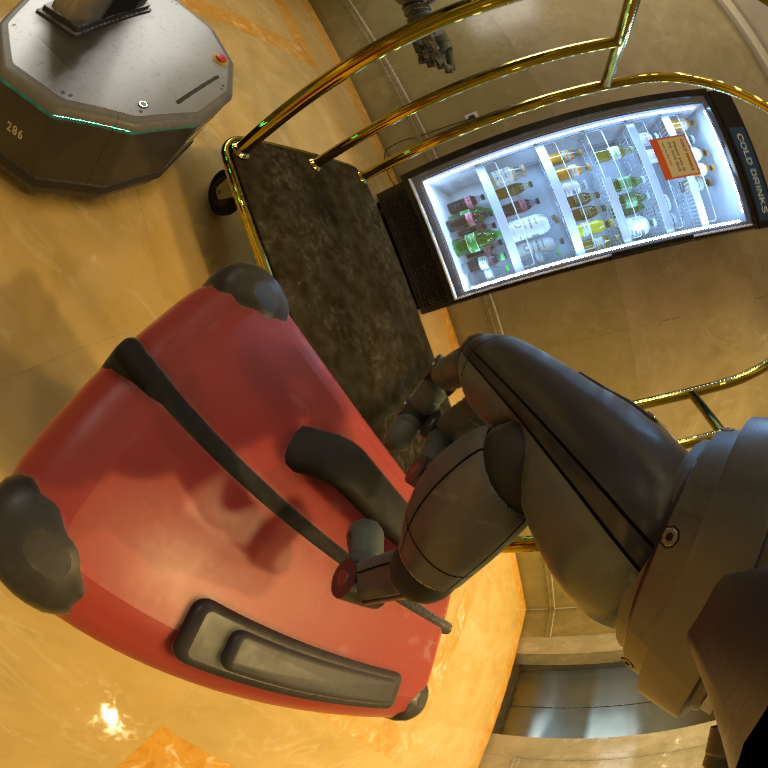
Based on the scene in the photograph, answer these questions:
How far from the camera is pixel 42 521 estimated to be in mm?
67

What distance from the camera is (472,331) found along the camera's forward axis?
2114mm

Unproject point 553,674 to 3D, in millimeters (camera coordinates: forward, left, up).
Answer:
(2192, -1660, -2845)

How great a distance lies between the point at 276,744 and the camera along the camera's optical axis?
0.49m

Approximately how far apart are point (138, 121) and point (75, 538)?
0.61m

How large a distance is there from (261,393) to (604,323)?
2.11 m

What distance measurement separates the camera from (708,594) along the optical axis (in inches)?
1.02

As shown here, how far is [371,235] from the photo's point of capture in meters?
1.03

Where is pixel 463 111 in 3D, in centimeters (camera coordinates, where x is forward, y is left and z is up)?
(159.8, -49.0, 167.8)

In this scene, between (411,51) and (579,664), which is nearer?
(411,51)

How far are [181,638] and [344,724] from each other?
1.14m

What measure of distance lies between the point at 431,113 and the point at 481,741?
172.51 inches

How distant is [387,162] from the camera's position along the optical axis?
99.0 centimetres

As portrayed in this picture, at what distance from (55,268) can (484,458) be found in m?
0.74

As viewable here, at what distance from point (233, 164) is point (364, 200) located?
1.807ft

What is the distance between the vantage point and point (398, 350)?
1.02 metres

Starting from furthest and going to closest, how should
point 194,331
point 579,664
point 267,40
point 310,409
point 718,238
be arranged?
point 579,664 → point 718,238 → point 267,40 → point 310,409 → point 194,331

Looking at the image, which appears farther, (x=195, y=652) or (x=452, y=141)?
(x=452, y=141)

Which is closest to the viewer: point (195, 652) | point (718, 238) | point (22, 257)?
point (195, 652)

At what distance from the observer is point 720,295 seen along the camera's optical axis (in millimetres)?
1291

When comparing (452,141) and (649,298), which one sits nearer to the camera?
(649,298)

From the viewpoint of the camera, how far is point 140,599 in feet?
0.29

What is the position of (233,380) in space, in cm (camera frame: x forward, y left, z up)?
(15.5, 7.3, 0.2)
